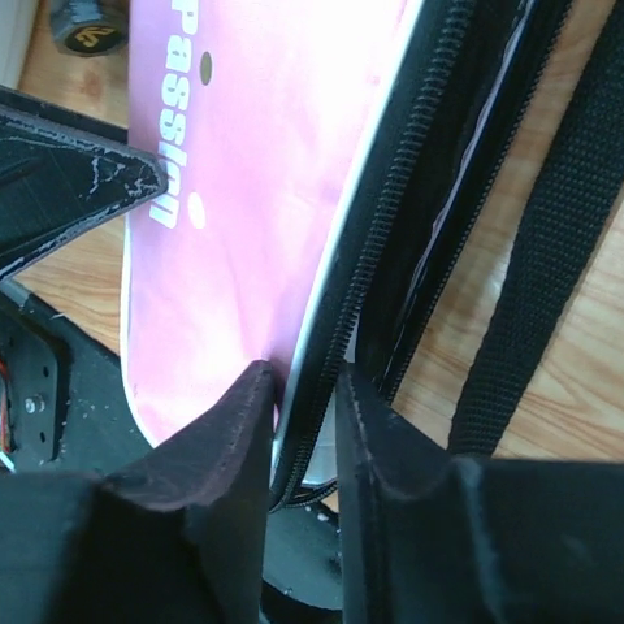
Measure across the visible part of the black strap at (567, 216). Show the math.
Physical size ≈ 1.8 cm
Endpoints: (529, 198), (600, 233)
Size in pixels = sqrt((600 - 529)^2 + (233 - 198)^2) = 79 px
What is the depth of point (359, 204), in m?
0.12
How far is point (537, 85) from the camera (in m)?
0.13
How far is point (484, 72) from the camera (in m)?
0.12
